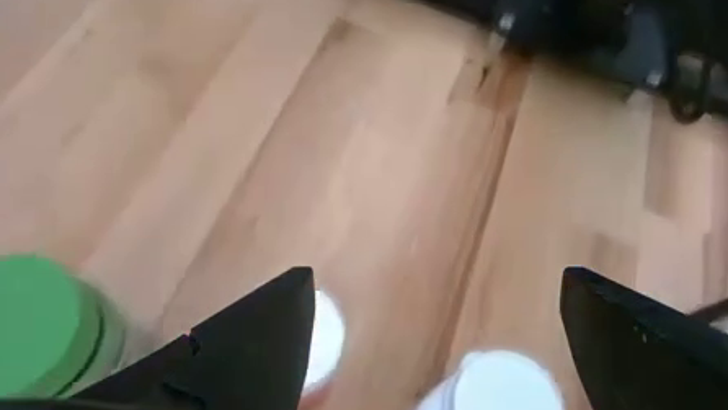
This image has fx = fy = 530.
Tell me the distance between the camera and the green cap at (8, 327). [centimeters] Digits only.
16.0
Looking at this photo, what's the depth of the surface at (110, 214)? [centimeters] Digits only.
28.0
distance from camera to the surface at (588, 111)? [centimeters] Digits only.
35.3
Determine the distance from the surface at (178, 44) to the green cap at (8, 327). [centimeters] Digits only.
22.4
What is the depth value of the surface at (598, 185)? [centimeters] Digits only.
32.6
How far off is the surface at (673, 126) from whoever took this picture? [centimeters] Digits only.
35.8
Between the surface at (310, 35) and the surface at (560, 247), what's closest to the camera?
surface at (560, 247)
